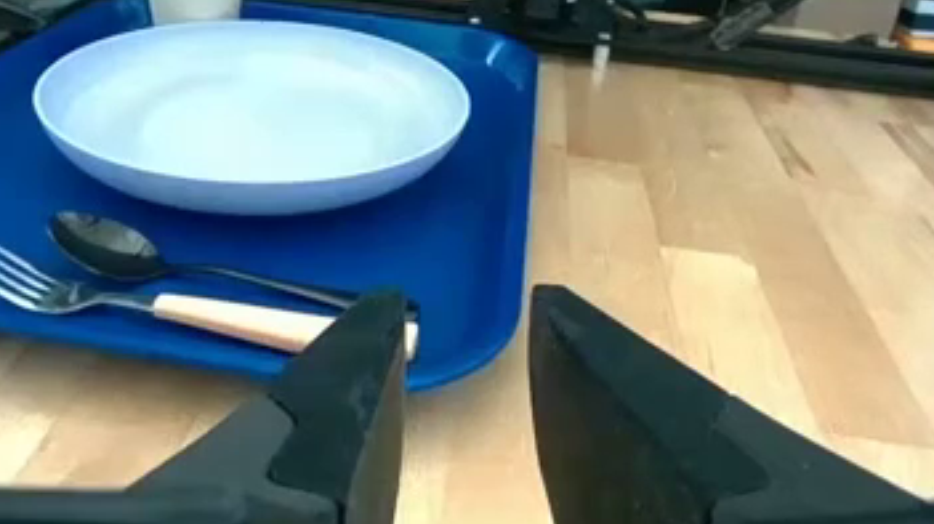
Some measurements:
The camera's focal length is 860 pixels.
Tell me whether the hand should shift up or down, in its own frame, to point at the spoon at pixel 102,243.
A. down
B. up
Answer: A. down
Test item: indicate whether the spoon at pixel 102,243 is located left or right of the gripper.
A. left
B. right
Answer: A. left
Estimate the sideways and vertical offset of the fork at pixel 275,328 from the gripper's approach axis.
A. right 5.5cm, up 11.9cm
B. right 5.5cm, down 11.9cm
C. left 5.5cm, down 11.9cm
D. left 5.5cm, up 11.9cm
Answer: C. left 5.5cm, down 11.9cm
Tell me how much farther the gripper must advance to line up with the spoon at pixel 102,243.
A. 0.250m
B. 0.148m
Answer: A. 0.250m
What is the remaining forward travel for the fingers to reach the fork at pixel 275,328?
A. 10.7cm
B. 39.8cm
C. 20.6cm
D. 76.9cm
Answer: C. 20.6cm
